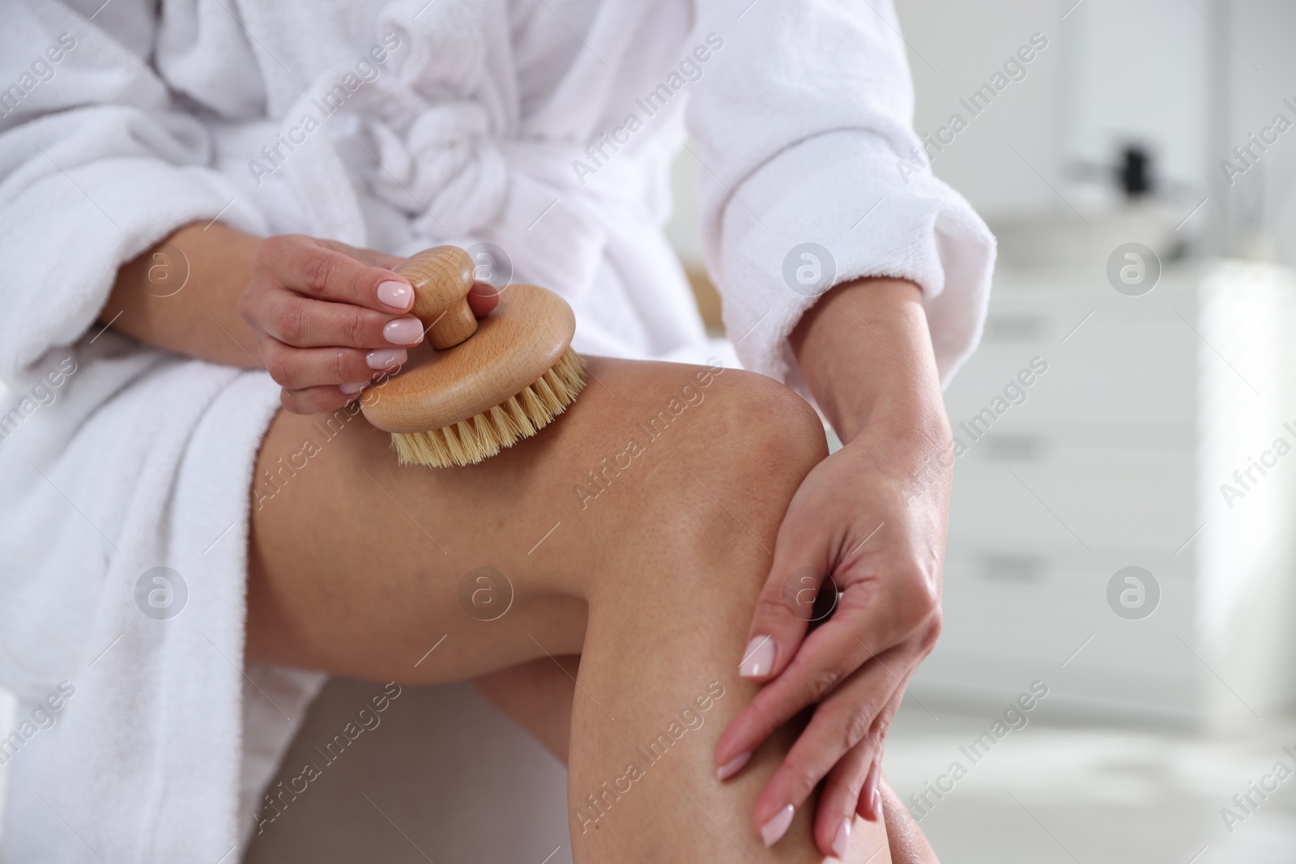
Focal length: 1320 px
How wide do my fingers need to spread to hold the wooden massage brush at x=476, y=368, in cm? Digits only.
8.5
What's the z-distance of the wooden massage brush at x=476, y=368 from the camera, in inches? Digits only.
19.6
